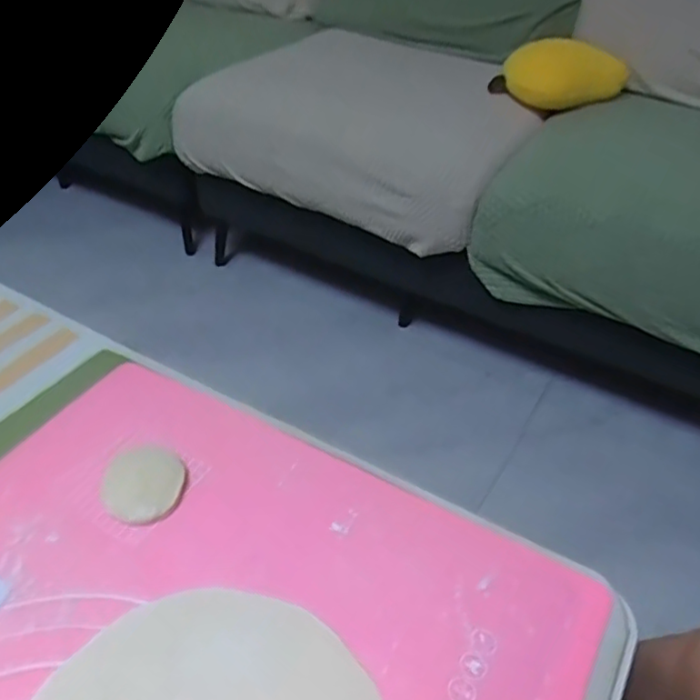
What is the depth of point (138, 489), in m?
0.527
